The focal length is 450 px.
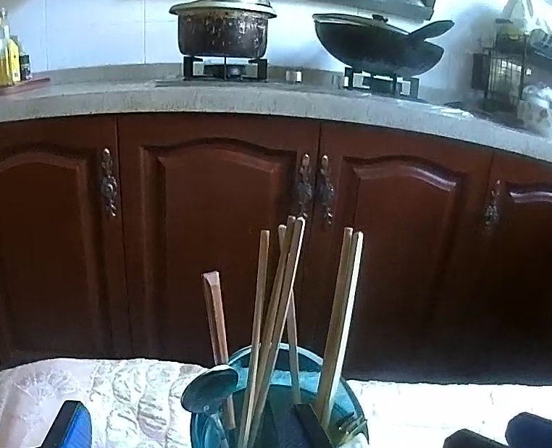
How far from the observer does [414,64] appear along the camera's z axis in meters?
1.03

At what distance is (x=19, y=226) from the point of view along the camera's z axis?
0.90 metres

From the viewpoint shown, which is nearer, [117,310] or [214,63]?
[117,310]

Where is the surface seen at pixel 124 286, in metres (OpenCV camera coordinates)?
(-0.347, 0.139, 0.975)

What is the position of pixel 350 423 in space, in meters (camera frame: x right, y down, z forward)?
(0.055, 0.133, 0.281)

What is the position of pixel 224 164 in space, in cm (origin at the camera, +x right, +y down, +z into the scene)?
(-10.0, -12.0, 89.4)

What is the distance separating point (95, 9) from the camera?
4.058 feet

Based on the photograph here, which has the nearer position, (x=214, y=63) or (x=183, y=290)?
(x=183, y=290)

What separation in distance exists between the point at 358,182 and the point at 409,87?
426 mm

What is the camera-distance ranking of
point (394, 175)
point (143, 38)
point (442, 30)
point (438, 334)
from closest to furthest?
point (442, 30), point (394, 175), point (438, 334), point (143, 38)

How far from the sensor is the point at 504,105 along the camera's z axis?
1285 millimetres

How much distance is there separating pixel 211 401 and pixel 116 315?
0.83 meters

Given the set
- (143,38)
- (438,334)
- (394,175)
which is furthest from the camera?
(143,38)

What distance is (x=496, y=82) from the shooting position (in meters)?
1.32

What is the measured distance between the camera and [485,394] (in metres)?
0.42

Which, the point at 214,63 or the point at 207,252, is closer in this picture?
the point at 207,252

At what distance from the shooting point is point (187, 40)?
1.00 m

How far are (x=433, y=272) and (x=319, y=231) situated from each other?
301mm

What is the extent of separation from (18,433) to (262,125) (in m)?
0.70

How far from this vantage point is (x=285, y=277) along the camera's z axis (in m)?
0.30

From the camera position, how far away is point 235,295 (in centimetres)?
100.7

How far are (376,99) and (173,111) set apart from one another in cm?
41.1

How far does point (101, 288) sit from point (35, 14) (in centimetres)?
97.2
